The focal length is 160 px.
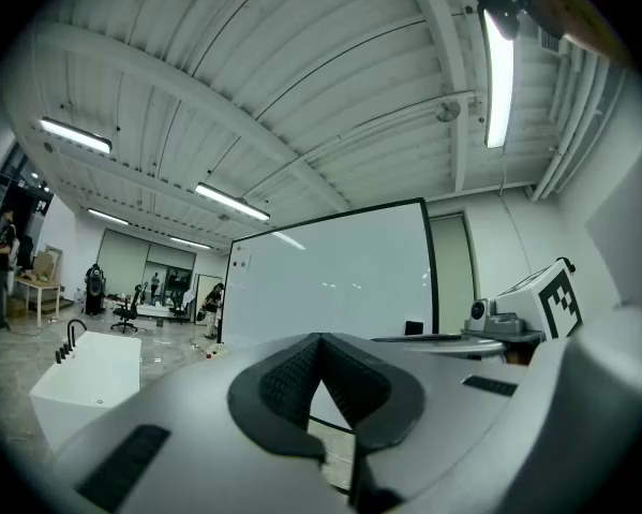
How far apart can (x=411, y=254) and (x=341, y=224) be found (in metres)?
0.317

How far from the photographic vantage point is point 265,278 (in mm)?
861

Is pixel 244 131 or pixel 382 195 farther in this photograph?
pixel 382 195

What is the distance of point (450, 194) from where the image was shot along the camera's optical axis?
2026 mm

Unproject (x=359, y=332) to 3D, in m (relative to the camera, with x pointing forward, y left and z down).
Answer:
(0.556, -0.142, 0.276)

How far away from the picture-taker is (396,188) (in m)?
2.241

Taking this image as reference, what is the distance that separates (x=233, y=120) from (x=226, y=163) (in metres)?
0.860

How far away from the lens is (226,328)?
96.1 centimetres

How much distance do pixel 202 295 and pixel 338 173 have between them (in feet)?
18.546

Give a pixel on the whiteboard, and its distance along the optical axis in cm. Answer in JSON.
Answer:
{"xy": [340, 270], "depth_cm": 65.7}

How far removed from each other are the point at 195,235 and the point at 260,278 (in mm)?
4587

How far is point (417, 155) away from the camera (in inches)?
62.33

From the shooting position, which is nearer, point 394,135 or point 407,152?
point 394,135

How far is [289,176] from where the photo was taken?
6.957ft

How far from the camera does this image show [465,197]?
2027 mm

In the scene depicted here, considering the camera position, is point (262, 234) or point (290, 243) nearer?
point (290, 243)

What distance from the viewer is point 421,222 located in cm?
54.1

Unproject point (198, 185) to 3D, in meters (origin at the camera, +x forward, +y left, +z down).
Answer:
(1.694, 1.583, -0.934)
